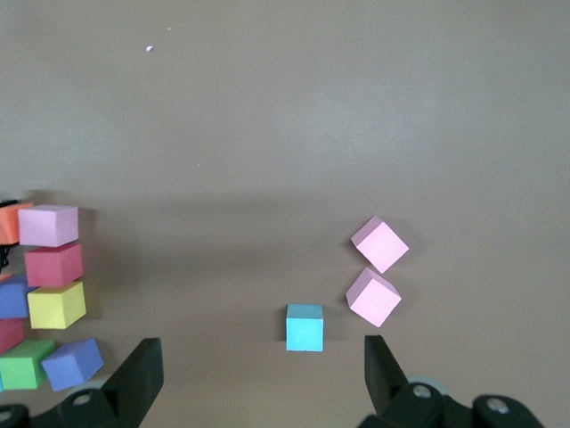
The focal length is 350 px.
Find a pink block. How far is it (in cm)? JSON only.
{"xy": [372, 298], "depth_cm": 55.6}
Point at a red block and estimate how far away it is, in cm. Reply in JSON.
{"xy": [50, 267], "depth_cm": 56.9}
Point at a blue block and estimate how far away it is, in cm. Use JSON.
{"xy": [305, 323], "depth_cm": 57.2}
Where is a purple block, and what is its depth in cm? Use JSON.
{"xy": [46, 225], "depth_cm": 55.7}
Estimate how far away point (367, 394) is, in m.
0.65
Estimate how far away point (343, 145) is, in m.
0.58
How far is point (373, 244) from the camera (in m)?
0.54
